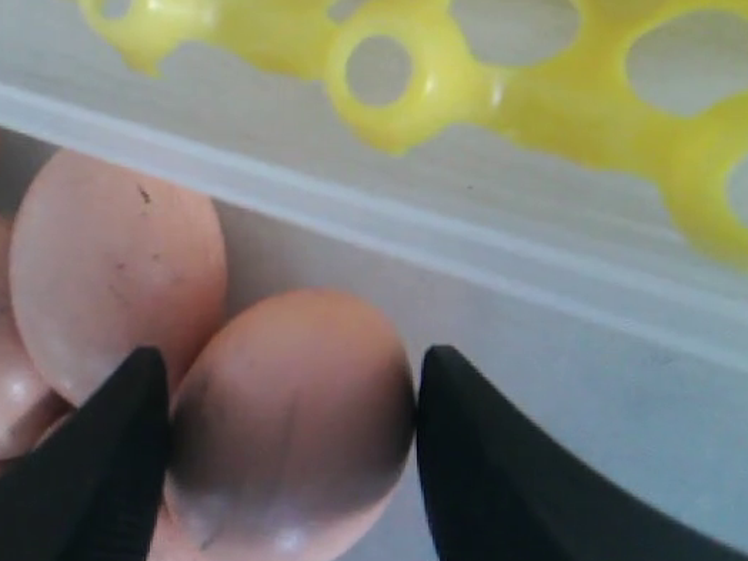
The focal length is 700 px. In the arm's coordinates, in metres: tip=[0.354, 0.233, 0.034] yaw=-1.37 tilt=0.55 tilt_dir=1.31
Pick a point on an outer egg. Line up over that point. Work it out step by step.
Outer egg: at (286, 426)
Going straight down, the gripper lands at: (295, 397)
Error right in the image ≈ 0.005 m
Error up in the image ≈ 0.000 m
Image right, in the arm's axes = (cos(yaw), sin(yaw)) = (cos(-1.37), sin(-1.37)) = (0.199, -0.980)
Image up, in the arm's axes = (-sin(yaw), cos(yaw)) = (0.980, 0.199)
Move = error right * image right + error up * image up = 0.005 * (0.199, -0.980) + 0.000 * (0.980, 0.199) = (0.001, -0.005) m
Target = tip + move = (0.354, 0.233) + (0.001, -0.005) = (0.355, 0.228) m
Length of the move = sqrt(0.001^2 + (-0.005)^2) = 0.005 m
Already lined up (within 0.02 m)? 0.005 < 0.02, so yes
